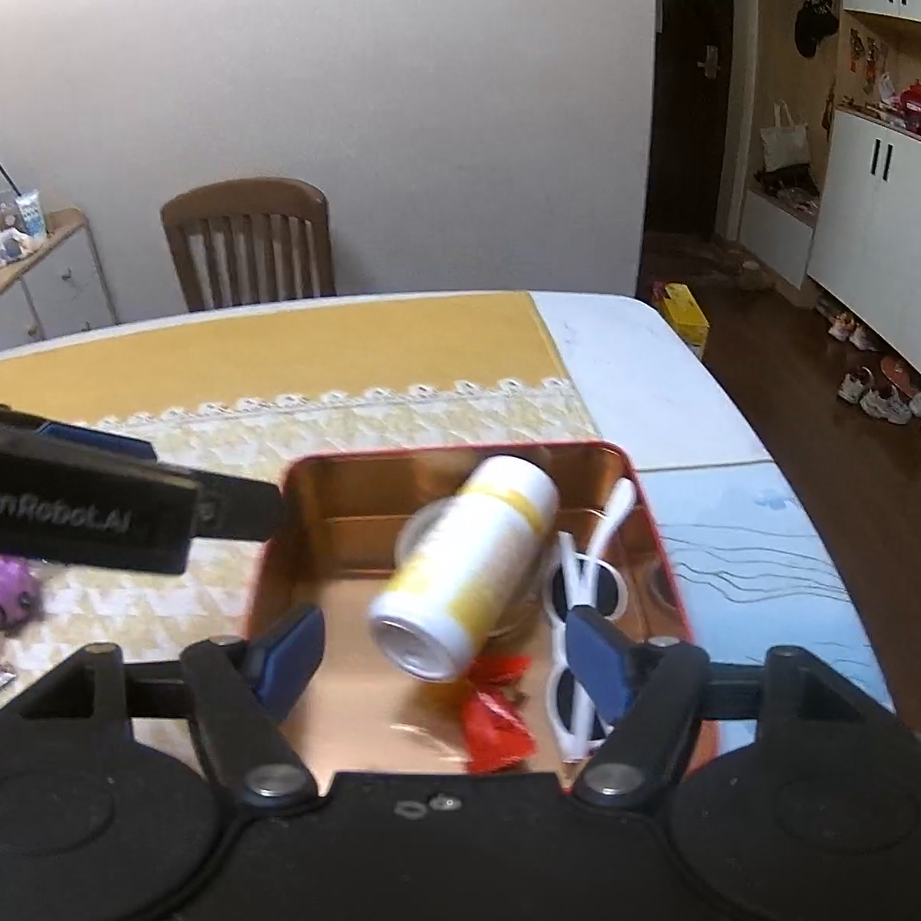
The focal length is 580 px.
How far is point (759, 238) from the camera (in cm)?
238.1
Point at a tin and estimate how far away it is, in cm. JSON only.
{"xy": [275, 565], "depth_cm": 26.8}
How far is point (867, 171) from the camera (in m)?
1.48
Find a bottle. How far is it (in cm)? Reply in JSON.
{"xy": [467, 565], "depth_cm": 22.4}
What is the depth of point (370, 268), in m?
1.23
